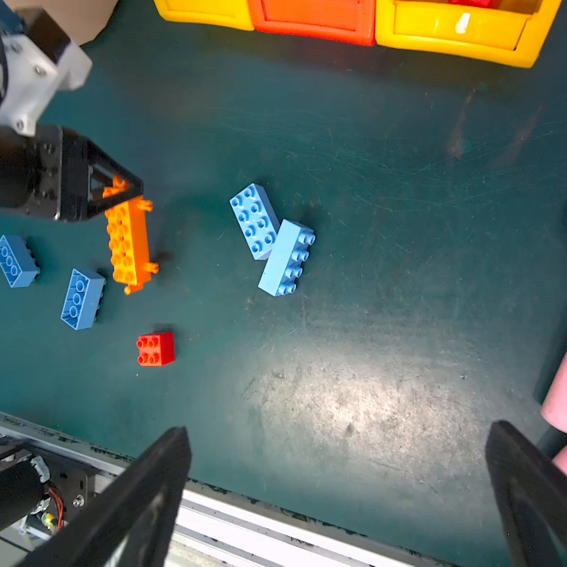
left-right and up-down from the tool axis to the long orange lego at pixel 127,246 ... left by 20.8 centimeters; down by 5.0 centimeters
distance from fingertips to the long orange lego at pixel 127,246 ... 33.1 centimeters
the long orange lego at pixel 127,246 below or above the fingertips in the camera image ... above
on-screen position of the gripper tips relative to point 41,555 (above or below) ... above
